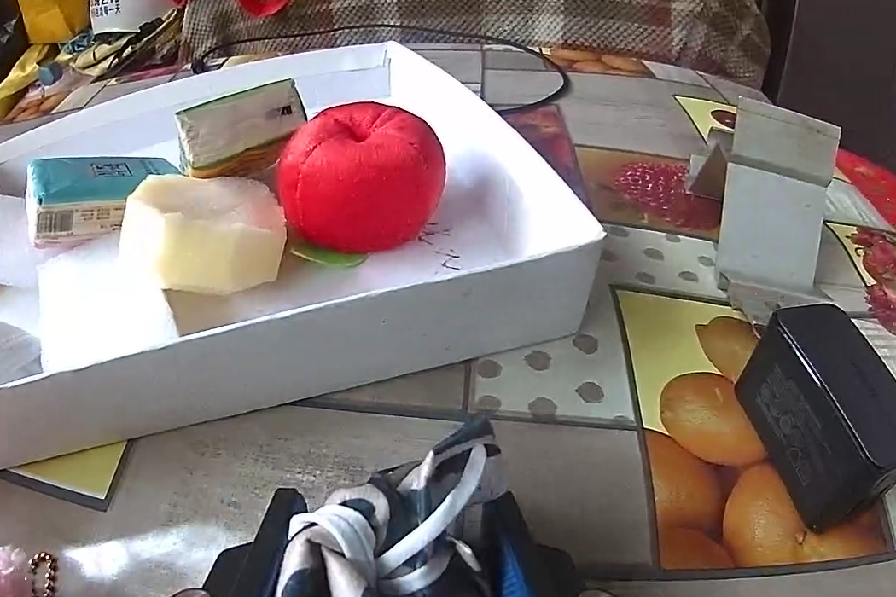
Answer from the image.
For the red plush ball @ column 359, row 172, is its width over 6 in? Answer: No.
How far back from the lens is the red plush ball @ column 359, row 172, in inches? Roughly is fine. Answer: 7 in.
